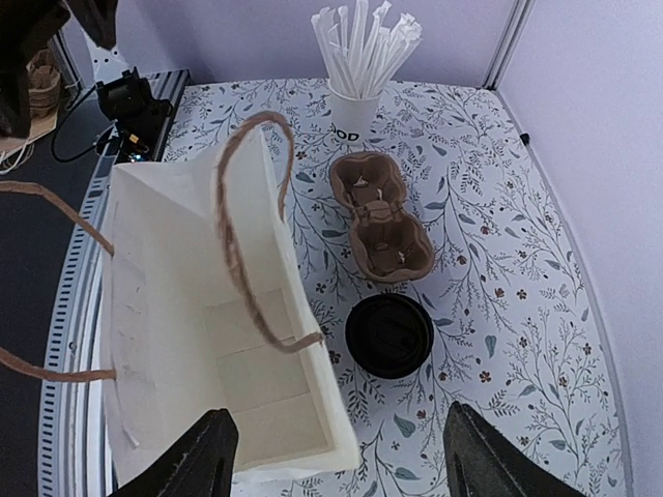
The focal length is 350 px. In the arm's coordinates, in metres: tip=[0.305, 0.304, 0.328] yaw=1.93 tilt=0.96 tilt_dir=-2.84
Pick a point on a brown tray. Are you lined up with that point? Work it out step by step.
Brown tray: pixel (392, 249)
Going straight down, the gripper lands at: (314, 429)
Error right in the image ≈ 0.107 m
Error up in the image ≈ 0.240 m
Image right, in the arm's axes = (cos(yaw), sin(yaw)) = (cos(1.93), sin(1.93)) = (-0.352, 0.936)
Image up, in the arm's axes = (-sin(yaw), cos(yaw)) = (-0.936, -0.352)
Move = error right · image right + error up · image up = 0.107 · (-0.352, 0.936) + 0.240 · (-0.936, -0.352) = (-0.262, 0.016) m
New position = tip + move = (0.305, 0.304) + (-0.262, 0.016) = (0.043, 0.320) m
Distance to move = √((-0.262)² + 0.016²) = 0.262 m
Lined up (within 0.02 m)? 0.262 ≥ 0.02, so no
